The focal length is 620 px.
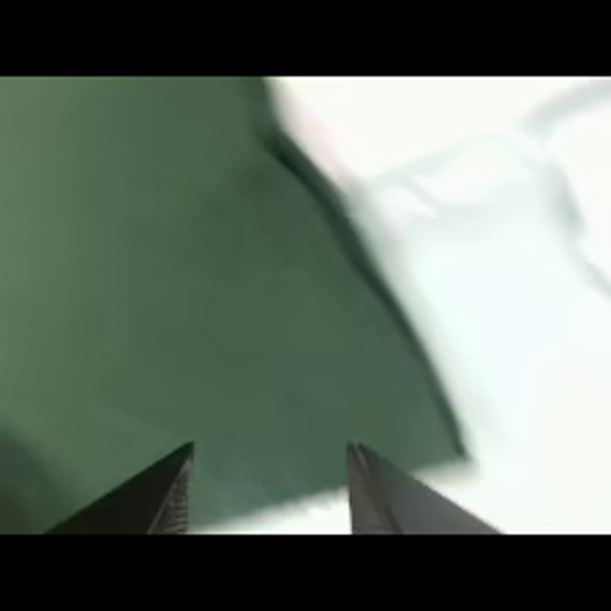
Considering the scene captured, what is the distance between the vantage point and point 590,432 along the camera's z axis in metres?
0.226

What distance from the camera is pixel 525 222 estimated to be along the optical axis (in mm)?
214

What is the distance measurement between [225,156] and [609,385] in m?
0.178

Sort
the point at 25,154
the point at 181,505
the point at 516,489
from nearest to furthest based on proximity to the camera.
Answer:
the point at 181,505 → the point at 516,489 → the point at 25,154

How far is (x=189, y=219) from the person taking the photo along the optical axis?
0.300m

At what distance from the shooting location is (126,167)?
31.2 centimetres

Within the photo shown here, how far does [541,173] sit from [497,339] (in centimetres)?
6.1

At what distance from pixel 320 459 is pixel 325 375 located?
0.149 ft

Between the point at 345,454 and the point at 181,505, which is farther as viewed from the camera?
the point at 345,454

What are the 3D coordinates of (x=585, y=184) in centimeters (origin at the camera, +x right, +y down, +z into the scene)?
(10.2, -5.0, 20.1)

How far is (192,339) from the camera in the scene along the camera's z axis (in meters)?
0.324

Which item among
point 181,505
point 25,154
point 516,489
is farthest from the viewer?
point 25,154

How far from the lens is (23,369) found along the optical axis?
0.395 meters

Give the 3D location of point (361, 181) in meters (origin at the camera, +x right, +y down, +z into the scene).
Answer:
(0.038, -0.062, 0.244)

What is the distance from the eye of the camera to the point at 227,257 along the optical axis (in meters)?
0.294

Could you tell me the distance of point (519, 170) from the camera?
0.689ft

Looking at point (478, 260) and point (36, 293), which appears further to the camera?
point (36, 293)

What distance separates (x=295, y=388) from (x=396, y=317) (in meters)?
0.065

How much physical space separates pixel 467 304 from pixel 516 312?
1.8 centimetres

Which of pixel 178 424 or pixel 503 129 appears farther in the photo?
pixel 178 424

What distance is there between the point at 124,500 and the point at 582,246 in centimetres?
16.5

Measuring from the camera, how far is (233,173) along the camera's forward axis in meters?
0.277

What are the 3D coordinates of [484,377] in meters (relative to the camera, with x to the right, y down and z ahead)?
(0.084, 0.015, 0.240)
